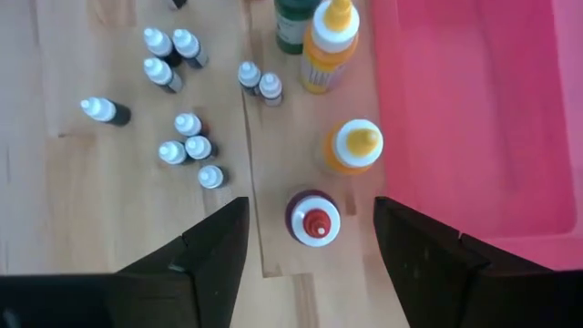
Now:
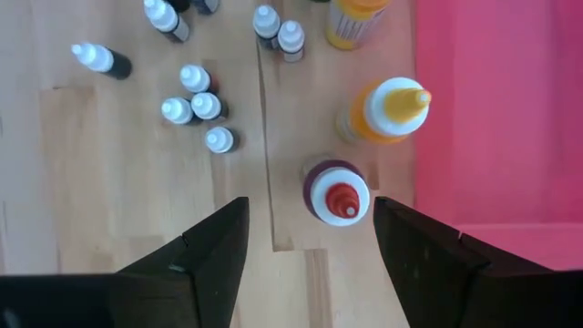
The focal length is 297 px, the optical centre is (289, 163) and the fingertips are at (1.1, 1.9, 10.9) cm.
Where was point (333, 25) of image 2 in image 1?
[306, 74]
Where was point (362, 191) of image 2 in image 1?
[333, 216]
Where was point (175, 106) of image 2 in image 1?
[171, 148]
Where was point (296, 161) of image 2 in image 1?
[280, 193]
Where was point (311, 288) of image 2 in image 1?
[300, 311]
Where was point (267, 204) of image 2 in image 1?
[256, 234]
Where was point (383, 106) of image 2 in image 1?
[345, 143]
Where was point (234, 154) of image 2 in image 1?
[224, 189]
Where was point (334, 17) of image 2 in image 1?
[305, 69]
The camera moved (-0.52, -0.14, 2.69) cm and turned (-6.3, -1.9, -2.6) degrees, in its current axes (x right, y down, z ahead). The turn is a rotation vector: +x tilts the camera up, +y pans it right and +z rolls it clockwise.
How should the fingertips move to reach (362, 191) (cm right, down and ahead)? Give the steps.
In image 1: (333, 216)
Lens distortion: small
With the camera's turn undone = (333, 216) rotated by (6.3, 1.9, 2.6) degrees = (341, 185)
Shift in x = 341 − 362 = -21 px
Pixels from centre = 341 − 289 = 52 px
Depth = (focal length × move right − pixels from centre × move ahead) / shift = (297 × (-0.52) − 52 × 2.69) / (-21) = (-154.44 − 139.88) / (-21) = -294.32 / (-21) = 14.0 cm
Right of the camera = (x − centre x) × depth / focal length = (362 − 289) × 14.0 / 297 = 3.4 cm
Down from the camera = (y − centre y) × depth / focal length = (191 − 163) × 14.0 / 297 = 1.3 cm
Offset = (right, down, depth) − fingertips = (3.4, 1.3, 14.0) − (1.1, 1.9, 10.9) = (2.3, -0.6, 3.1) cm
Between the fingers? no
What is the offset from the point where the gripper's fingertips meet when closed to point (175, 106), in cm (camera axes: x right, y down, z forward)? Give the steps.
In image 1: (171, 148)
Lens distortion: small
With the camera's turn undone = (171, 148) rotated by (6.3, 1.9, 2.6) degrees = (182, 110)
Shift in x = 182 − 175 = 7 px, too small to triangulate
Depth by eye ≈ 19.0 cm
Right of the camera = (x − centre x) × depth / focal length = (175 − 289) × 19.0 / 297 = -7.3 cm
Down from the camera = (y − centre y) × depth / focal length = (106 − 163) × 19.0 / 297 = -3.6 cm
Offset = (right, down, depth) − fingertips = (-7.3, -3.6, 19.0) − (1.1, 1.9, 10.9) = (-8.4, -5.5, 8.1) cm
Between the fingers? no
